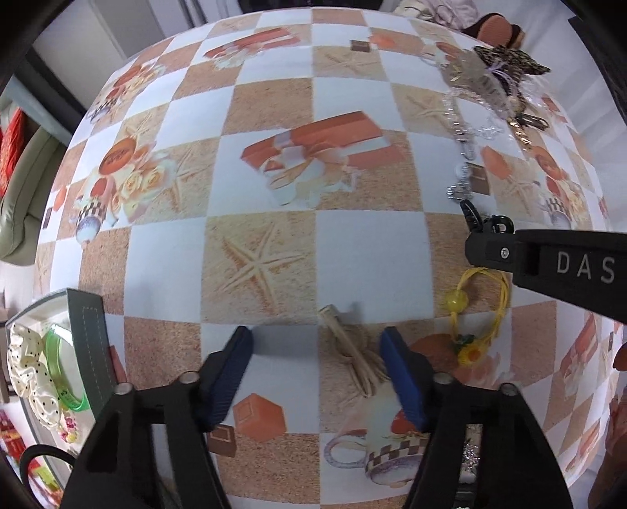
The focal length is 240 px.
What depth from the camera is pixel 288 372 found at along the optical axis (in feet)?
0.395

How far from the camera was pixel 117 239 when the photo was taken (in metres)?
0.135

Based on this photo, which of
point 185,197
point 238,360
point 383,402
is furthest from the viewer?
point 185,197

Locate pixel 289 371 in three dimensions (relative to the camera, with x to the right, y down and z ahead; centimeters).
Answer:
(-1.5, 5.6, 12.1)

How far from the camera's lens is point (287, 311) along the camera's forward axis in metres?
0.126

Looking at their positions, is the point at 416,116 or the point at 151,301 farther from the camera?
the point at 416,116

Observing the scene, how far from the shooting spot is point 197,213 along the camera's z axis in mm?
137

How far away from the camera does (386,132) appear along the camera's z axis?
14.6 cm

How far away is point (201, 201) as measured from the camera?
13.8 cm

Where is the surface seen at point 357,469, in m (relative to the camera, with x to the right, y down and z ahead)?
(0.025, 0.124, 0.108)

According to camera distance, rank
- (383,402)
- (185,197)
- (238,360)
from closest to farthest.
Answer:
(238,360) → (383,402) → (185,197)

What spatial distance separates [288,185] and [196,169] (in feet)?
0.224

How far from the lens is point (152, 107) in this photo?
0.157 meters

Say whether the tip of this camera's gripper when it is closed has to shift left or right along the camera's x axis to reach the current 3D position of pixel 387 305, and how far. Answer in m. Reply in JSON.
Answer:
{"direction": "right", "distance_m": 0.039}

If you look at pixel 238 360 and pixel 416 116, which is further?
pixel 416 116

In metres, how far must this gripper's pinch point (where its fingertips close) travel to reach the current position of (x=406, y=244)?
0.071

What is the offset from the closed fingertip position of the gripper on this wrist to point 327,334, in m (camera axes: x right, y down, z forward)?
(0.006, 0.000, -0.007)

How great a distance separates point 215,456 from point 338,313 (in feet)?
0.410

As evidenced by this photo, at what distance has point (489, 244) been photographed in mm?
101

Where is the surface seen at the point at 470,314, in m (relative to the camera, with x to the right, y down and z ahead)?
(0.095, 0.029, 0.125)

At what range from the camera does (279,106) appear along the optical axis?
5.94 inches

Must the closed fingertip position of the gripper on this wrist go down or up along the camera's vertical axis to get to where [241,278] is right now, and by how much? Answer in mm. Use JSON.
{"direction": "up", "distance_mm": 29}

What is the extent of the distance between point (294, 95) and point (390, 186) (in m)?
0.105

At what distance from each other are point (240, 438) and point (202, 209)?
0.143 metres

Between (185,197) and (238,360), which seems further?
(185,197)

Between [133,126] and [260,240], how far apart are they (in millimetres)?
193
